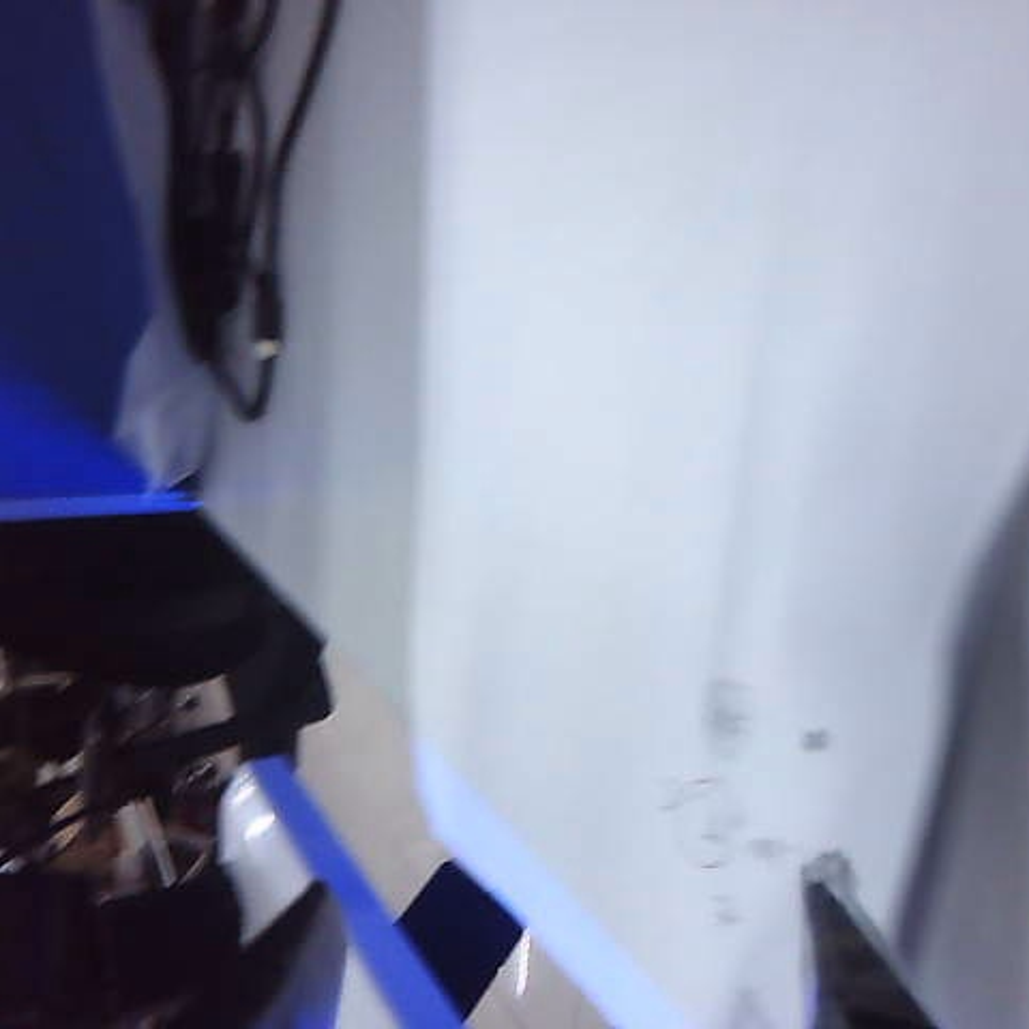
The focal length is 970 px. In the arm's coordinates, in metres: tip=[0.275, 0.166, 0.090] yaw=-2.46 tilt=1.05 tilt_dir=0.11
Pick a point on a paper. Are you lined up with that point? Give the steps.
Paper: pixel (714, 427)
Where the gripper would land, going straight down: (1010, 774)
Offset right in the image ~ -0.063 m
Offset up in the image ~ 0.047 m
Image right, in the arm's axes = (cos(yaw), sin(yaw)) = (cos(-2.46), sin(-2.46)) = (-0.777, -0.630)
Image up, in the arm's axes = (-sin(yaw), cos(yaw)) = (0.630, -0.777)
Move = offset right * image right + offset up * image up = -0.063 * (-0.777, -0.630) + 0.047 * (0.630, -0.777) = (0.079, 0.003) m
Goal = tip + move = (0.275, 0.166) + (0.079, 0.003) = (0.354, 0.169) m
Length of the move = sqrt(0.079**2 + 0.003**2) = 0.079 m
Lined up (within 0.02 m)? 0.079 >= 0.02, so no
